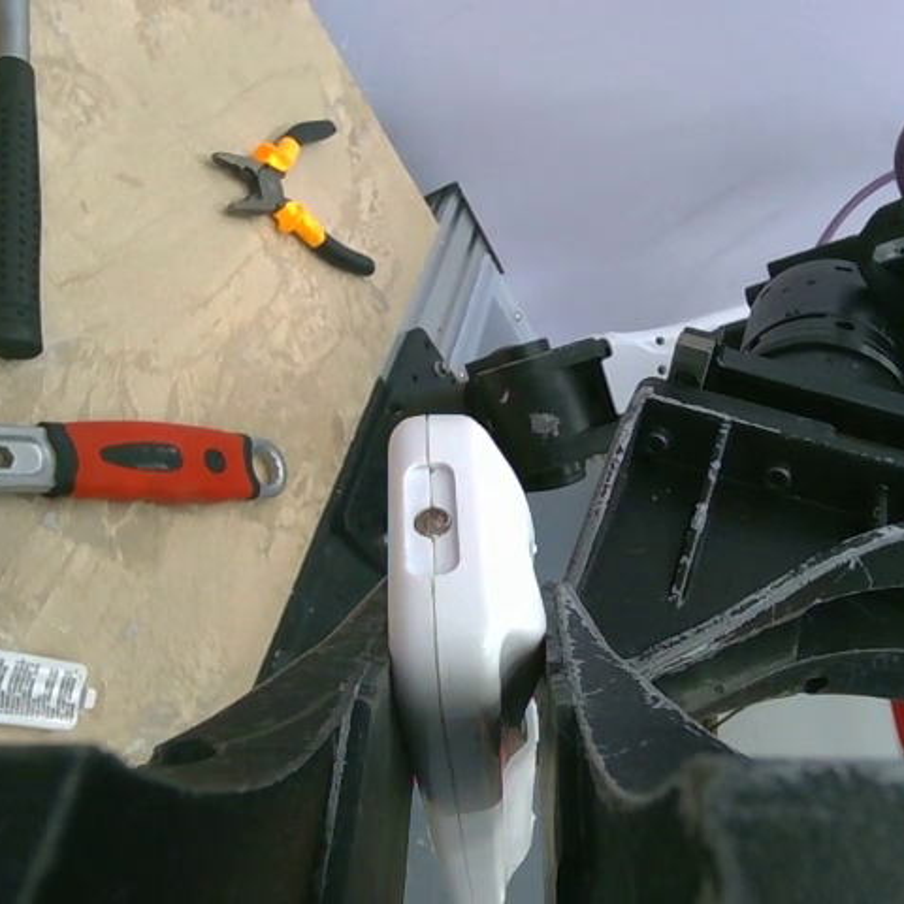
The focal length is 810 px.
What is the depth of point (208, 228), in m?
0.429
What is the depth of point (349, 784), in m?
0.086
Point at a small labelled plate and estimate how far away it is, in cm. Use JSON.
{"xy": [0, 682], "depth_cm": 27.3}
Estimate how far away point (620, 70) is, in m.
0.643
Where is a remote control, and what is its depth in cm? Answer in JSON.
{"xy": [462, 567], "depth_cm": 10.7}
